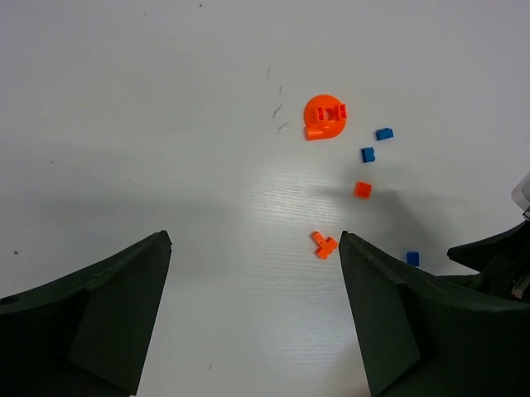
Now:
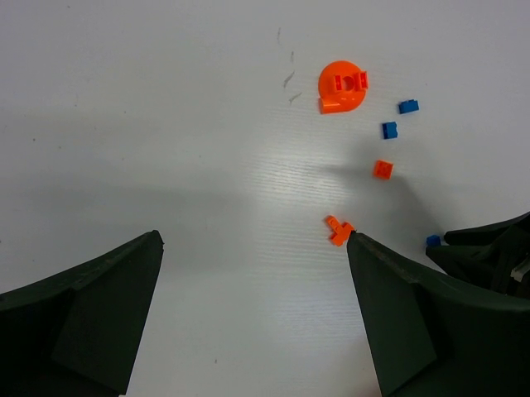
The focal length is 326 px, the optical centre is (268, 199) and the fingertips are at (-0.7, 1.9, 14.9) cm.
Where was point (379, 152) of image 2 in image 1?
[359, 175]
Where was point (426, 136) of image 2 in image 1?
[401, 159]
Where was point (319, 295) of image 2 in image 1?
[306, 305]
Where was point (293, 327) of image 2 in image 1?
[282, 335]
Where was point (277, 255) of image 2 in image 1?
[267, 268]
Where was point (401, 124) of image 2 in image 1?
[378, 149]
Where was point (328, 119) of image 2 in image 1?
[312, 145]
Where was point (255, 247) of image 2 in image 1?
[247, 260]
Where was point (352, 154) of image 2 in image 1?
[334, 176]
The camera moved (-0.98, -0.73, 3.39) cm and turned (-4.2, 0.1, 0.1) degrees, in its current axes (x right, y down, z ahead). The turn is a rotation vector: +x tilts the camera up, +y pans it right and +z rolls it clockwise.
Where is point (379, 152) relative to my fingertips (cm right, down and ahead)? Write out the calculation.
In image 1: (359, 175)
Lens distortion: small
With the camera's turn undone = (359, 175) rotated by (4.2, -0.1, -0.1) degrees = (359, 151)
Parallax in x = 359 - 379 = -20 px
Pixels from centre = 359 - 268 = 91 px
Depth = (focal length * move right - pixels from centre * move ahead) / parallax = (326 * (-0.98) - 91 * 3.39) / (-20) = (-319.48 - 308.49) / (-20) = -627.97 / (-20) = 31.4 cm
Right of the camera = (x - centre x) * depth / focal length = (379 - 268) * 31.4 / 326 = 10.7 cm
Down from the camera = (y - centre y) * depth / focal length = (152 - 199) * 31.4 / 326 = -4.5 cm
Offset = (right, down, depth) - fingertips = (10.7, -4.5, 31.4) - (-0.7, 1.9, 14.9) = (11.4, -6.4, 16.5) cm
Would closing now pinch that exact spot? no
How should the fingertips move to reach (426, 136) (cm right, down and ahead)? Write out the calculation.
In image 1: (401, 159)
Lens distortion: small
With the camera's turn undone = (401, 159) rotated by (4.2, -0.1, -0.1) degrees = (402, 134)
Parallax in x = 402 - 426 = -24 px
Pixels from centre = 402 - 268 = 134 px
Depth = (focal length * move right - pixels from centre * move ahead) / parallax = (326 * (-0.98) - 134 * 3.39) / (-24) = (-319.48 - 454.26) / (-24) = -773.74 / (-24) = 32.2 cm
Right of the camera ~ 15.8 cm
Down from the camera ~ -6.3 cm
Offset = (right, down, depth) - fingertips = (15.8, -6.3, 32.2) - (-0.7, 1.9, 14.9) = (16.5, -8.2, 17.3) cm
Would closing now pinch that exact spot? no
